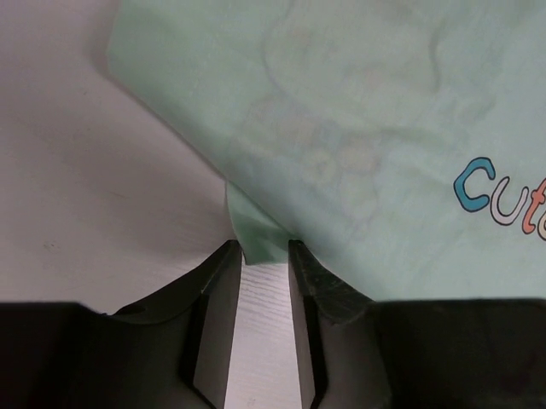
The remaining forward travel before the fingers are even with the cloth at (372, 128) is 3.1cm.
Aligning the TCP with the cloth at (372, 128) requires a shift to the right.
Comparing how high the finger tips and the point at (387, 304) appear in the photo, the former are higher.
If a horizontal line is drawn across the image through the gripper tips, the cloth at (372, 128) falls above it.
